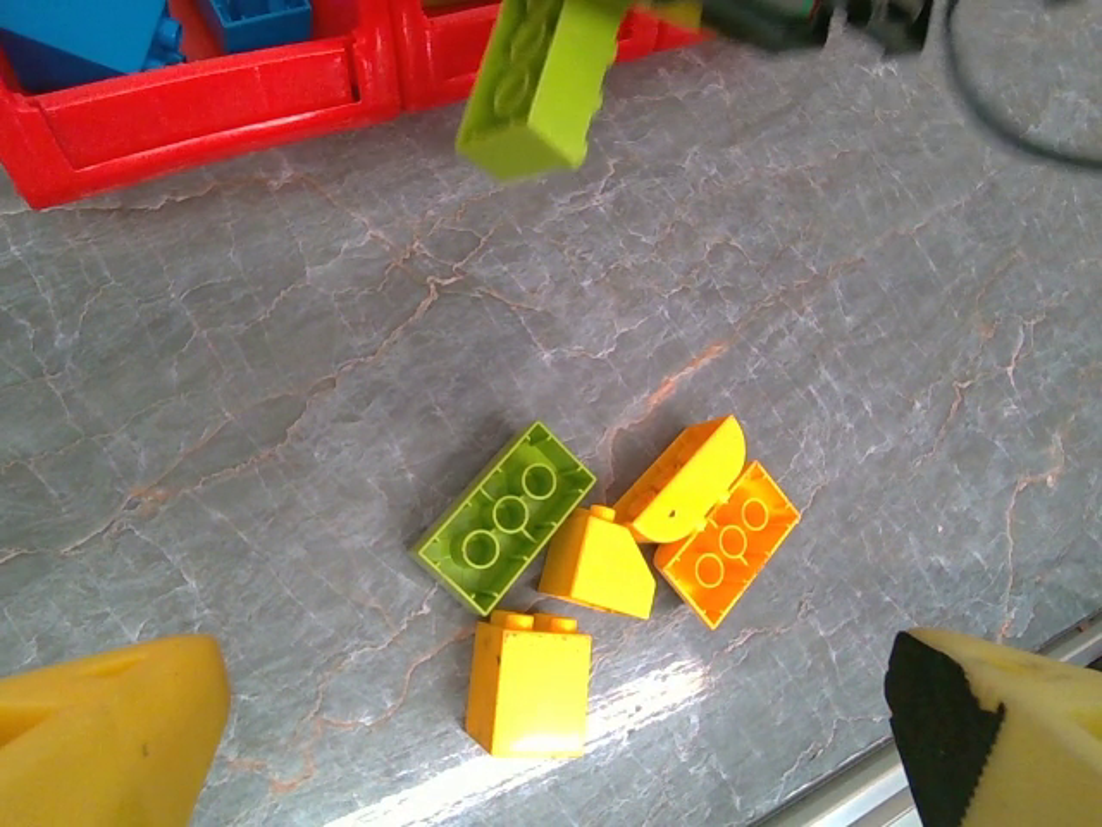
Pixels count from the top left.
**Question:** Suppose I flip the picture like a mirror. Where does the orange flat brick @ (x=727, y=543) land relative to the orange-yellow block @ (x=529, y=688): left or right?
**Answer:** left

**Question:** If you counted objects on each side of the photo's vertical midline, which side's count, left or right, would include the red tray @ (x=191, y=104)?
**Answer:** left

**Question:** Which side of the orange flat brick @ (x=727, y=543) is the inner side, facing the loose lime brick @ (x=503, y=519), in the image, left or right?
**Answer:** left

**Question:** Suppose two copies of the red tray @ (x=191, y=104) slid sideways at the same speed in opposite directions. Which way, right or left, is the one that exits the photo first going?
**Answer:** left

